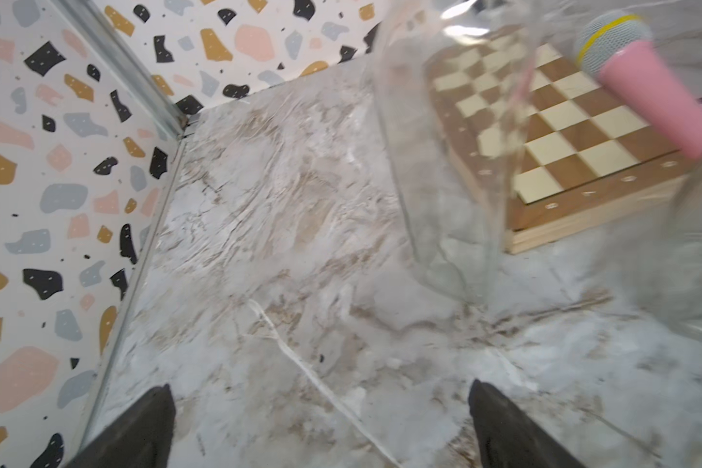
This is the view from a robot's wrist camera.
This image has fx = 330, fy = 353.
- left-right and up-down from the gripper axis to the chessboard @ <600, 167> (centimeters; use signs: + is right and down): +20, -1
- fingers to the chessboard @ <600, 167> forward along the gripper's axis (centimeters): 16
